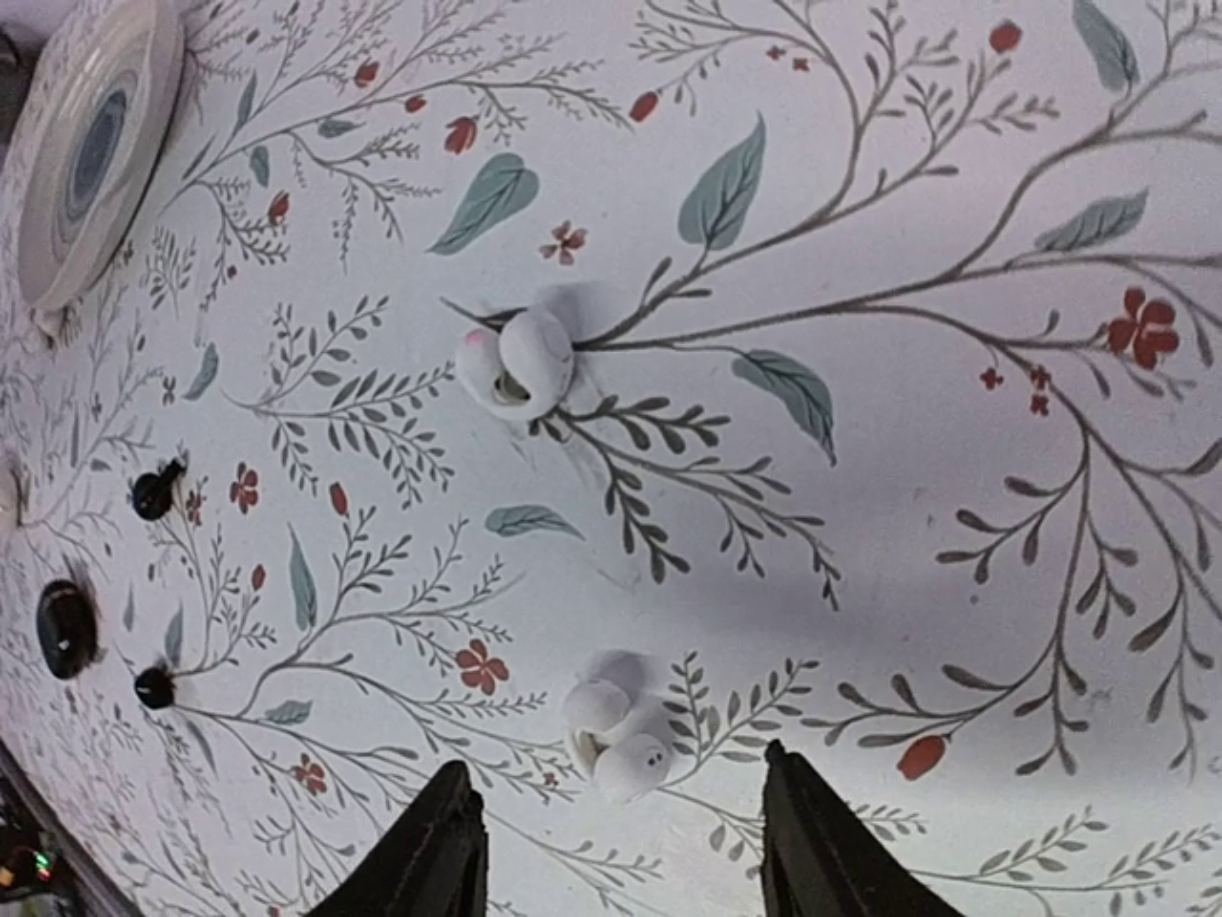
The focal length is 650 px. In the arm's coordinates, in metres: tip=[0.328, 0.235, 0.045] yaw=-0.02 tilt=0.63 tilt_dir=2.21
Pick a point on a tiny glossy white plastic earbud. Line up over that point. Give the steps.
Tiny glossy white plastic earbud: pixel (516, 371)
Spot straight below the gripper: (696, 710)
Gap right in the picture ≈ -0.033 m
Gap up in the picture ≈ 0.071 m
Picture right, in the arm's axes = (cos(yaw), sin(yaw)) = (cos(-0.02), sin(-0.02)) = (1.000, -0.020)
Picture up, in the arm's axes = (-sin(yaw), cos(yaw)) = (0.020, 1.000)
Move = gap right × picture right + gap up × picture up = -0.033 × (1.000, -0.020) + 0.071 × (0.020, 1.000) = (-0.032, 0.072) m
New position = tip + move = (0.328, 0.235) + (-0.032, 0.072) = (0.296, 0.307) m
Length of the move = √((-0.032)² + 0.072²) = 0.079 m
Lined up before the move (within 0.02 m)? 0.079 ≥ 0.02, so no
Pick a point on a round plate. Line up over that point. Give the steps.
Round plate: pixel (100, 151)
Spot straight below the gripper: (696, 710)
Gap right in the picture ≈ -0.311 m
Gap up in the picture ≈ 0.230 m
Picture right, in the arm's axes = (cos(yaw), sin(yaw)) = (cos(-0.02), sin(-0.02)) = (1.000, -0.020)
Picture up, in the arm's axes = (-sin(yaw), cos(yaw)) = (0.020, 1.000)
Move = gap right × picture right + gap up × picture up = -0.311 × (1.000, -0.020) + 0.230 × (0.020, 1.000) = (-0.306, 0.236) m
New position = tip + move = (0.328, 0.235) + (-0.306, 0.236) = (0.022, 0.471) m
Length of the move = √((-0.306)² + 0.236²) = 0.386 m
Lined up before the move (within 0.02 m)? 0.386 ≥ 0.02, so no
